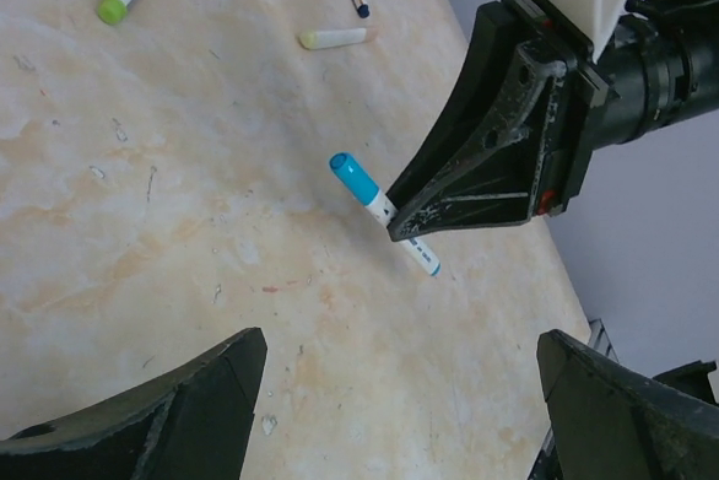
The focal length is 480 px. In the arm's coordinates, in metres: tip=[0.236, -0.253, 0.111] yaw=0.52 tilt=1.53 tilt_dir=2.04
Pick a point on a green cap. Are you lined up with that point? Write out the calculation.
Green cap: pixel (113, 9)
Spot straight below the gripper: (222, 415)
Gap right in the picture ≈ -0.110 m
Gap up in the picture ≈ 0.154 m
Picture right, in the arm's axes = (cos(yaw), sin(yaw)) = (cos(0.52), sin(0.52)) = (0.868, 0.497)
Picture up, in the arm's axes = (-sin(yaw), cos(yaw)) = (-0.497, 0.868)
Move = gap right × picture right + gap up × picture up = -0.110 × (0.868, 0.497) + 0.154 × (-0.497, 0.868) = (-0.172, 0.079) m
New position = tip + move = (0.236, -0.253) + (-0.172, 0.079) = (0.064, -0.174) m
Length of the move = √((-0.172)² + 0.079²) = 0.189 m
Lined up (within 0.02 m)? 0.189 ≥ 0.02, so no
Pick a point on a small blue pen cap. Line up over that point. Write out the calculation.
Small blue pen cap: pixel (345, 167)
Spot straight below the gripper: (222, 415)
Gap right in the picture ≈ -0.001 m
Gap up in the picture ≈ 0.108 m
Picture right, in the arm's axes = (cos(yaw), sin(yaw)) = (cos(0.52), sin(0.52)) = (0.868, 0.497)
Picture up, in the arm's axes = (-sin(yaw), cos(yaw)) = (-0.497, 0.868)
Move = gap right × picture right + gap up × picture up = -0.001 × (0.868, 0.497) + 0.108 × (-0.497, 0.868) = (-0.055, 0.093) m
New position = tip + move = (0.236, -0.253) + (-0.055, 0.093) = (0.181, -0.160) m
Length of the move = √((-0.055)² + 0.093²) = 0.108 m
Lined up before the move (within 0.02 m)? 0.108 ≥ 0.02, so no
